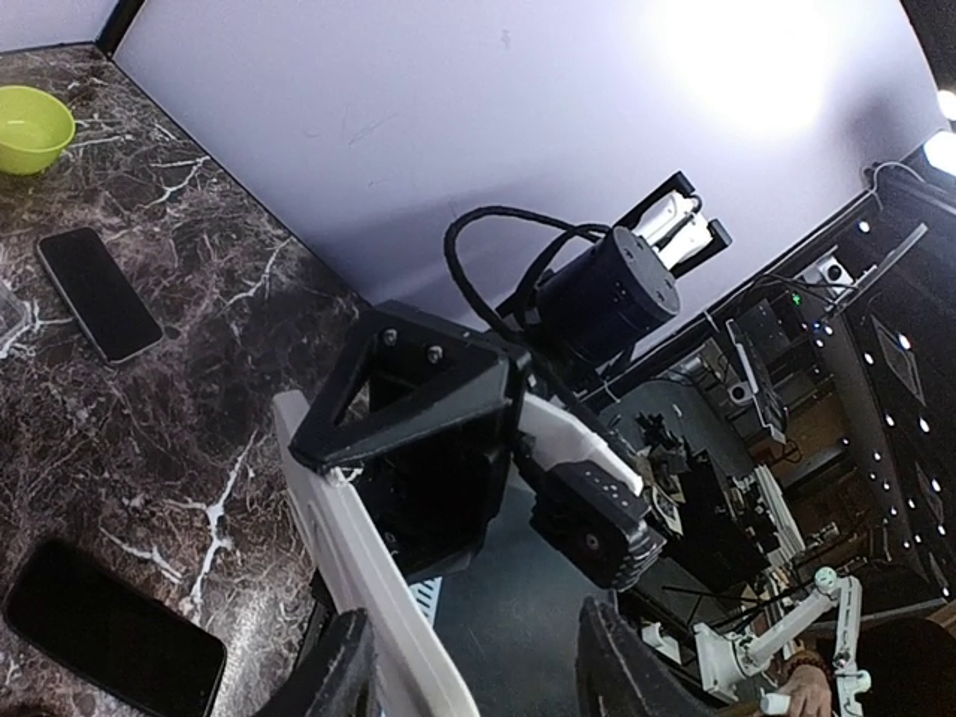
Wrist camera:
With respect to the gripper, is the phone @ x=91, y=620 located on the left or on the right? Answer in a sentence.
I'm going with left.
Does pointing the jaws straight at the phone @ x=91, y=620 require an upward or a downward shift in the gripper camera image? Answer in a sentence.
Camera frame says down.
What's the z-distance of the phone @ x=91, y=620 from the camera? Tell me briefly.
Approximately 23.4 centimetres.
